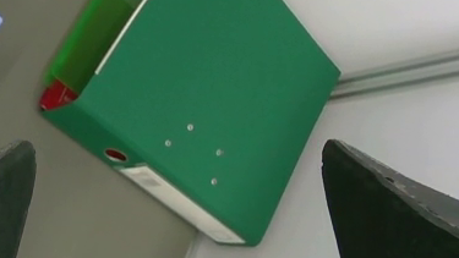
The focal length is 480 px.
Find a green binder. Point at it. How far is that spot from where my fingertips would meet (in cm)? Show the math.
Where the fingertips would meet: pixel (177, 148), depth ≈ 14.9 cm
Green binder: pixel (205, 98), depth ≈ 55.6 cm
Ahead = object depth - fingertip depth = 55.6 - 14.9 = 40.7 cm
Right of the fingertips ≈ 2.2 cm
Down from the fingertips ≈ -0.3 cm
Distance = sqrt(ahead^2 + right^2 + down^2) = sqrt(40.7^2 + 2.2^2 + (-0.3)^2) = 40.8 cm
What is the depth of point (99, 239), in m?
0.537
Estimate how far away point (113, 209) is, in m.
0.558
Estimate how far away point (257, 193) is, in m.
0.611
